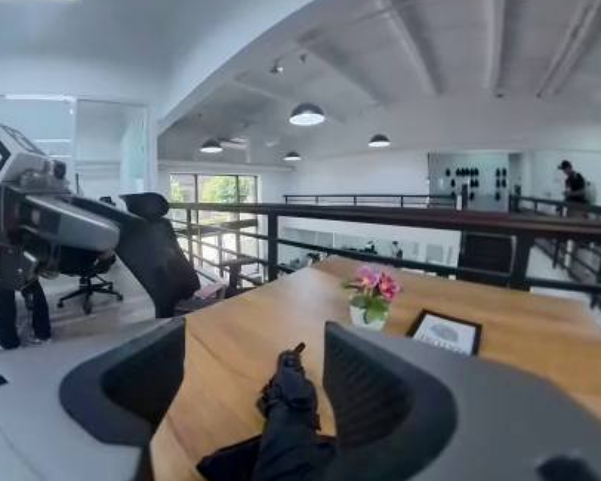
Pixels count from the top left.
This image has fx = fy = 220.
Q: The point at [453, 119] closer than the point at [170, 231]? Answer yes or no.
A: No
Q: What's the camera's distance to the point at [182, 187], in cm? Roughly is fine. Tell me briefly.
A: Roughly 519 cm.
Q: Quick one: depth of the point at [222, 289], in cm? Roughly is fine. Tell me briefly.
A: The camera is 121 cm from the point at [222, 289].
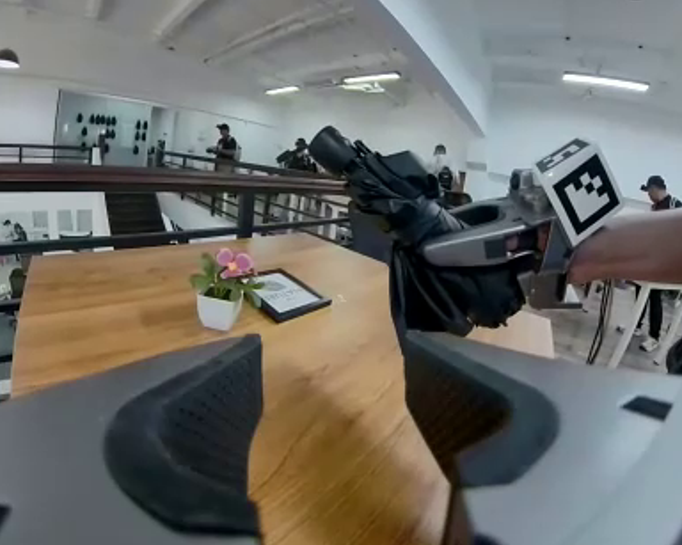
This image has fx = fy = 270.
Q: The umbrella near [388, 192] closer than the point at [210, 121]? Answer yes or no.
A: Yes
Q: What's the camera's distance to the point at [261, 47], in cm? Roughly is fine. Tell me briefly.
A: Roughly 374 cm.
Q: Quick one: depth of the point at [420, 20], in cm? Roughly is fine. Tell me briefly.
A: The camera is 144 cm from the point at [420, 20].
